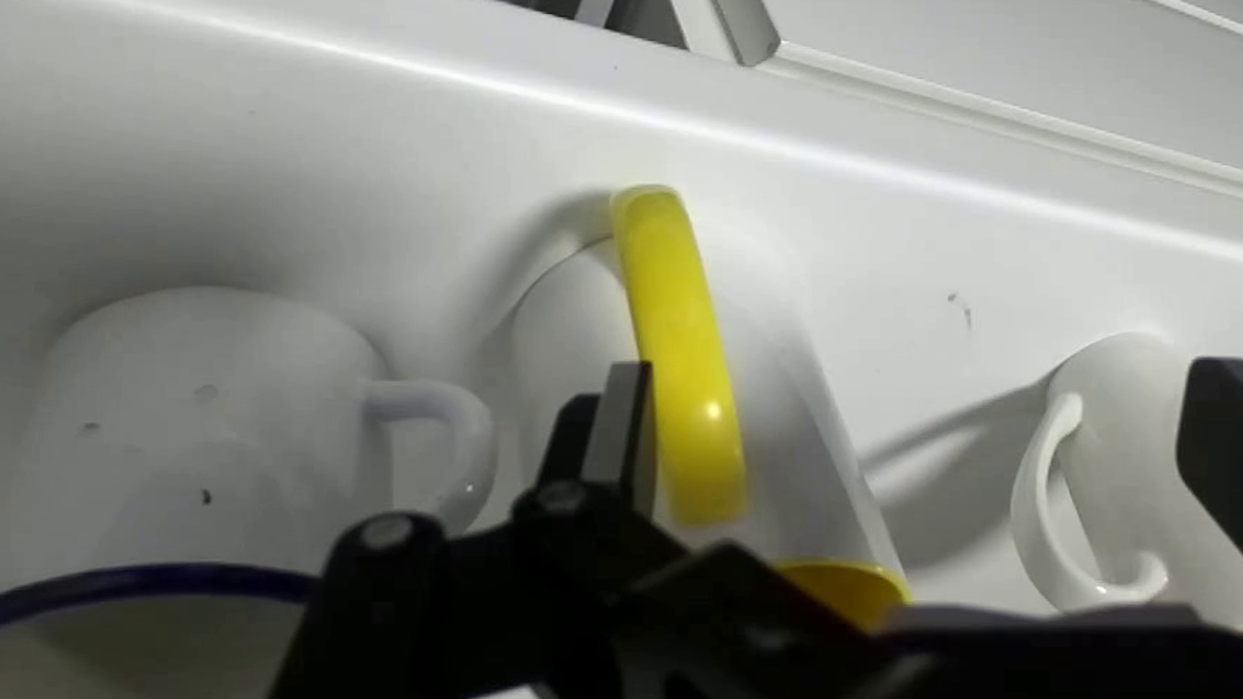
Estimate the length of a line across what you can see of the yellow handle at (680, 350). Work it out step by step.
Physical size ~ 7.0 cm
Edge pixels: (648, 187), (714, 522)
Size in pixels = sqrt((714 - 648)**2 + (522 - 187)**2) = 341 px
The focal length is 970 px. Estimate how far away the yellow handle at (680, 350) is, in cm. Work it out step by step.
Distance = focal length * physical size / size in pixels = 970 * 7.0 / 341 = 19.9 cm
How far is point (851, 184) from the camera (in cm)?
25.1
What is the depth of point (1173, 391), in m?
0.312
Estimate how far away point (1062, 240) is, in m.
0.288
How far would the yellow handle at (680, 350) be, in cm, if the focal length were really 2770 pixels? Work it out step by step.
Distance = focal length * physical size / size in pixels = 2770 * 7.0 / 341 = 56.9 cm
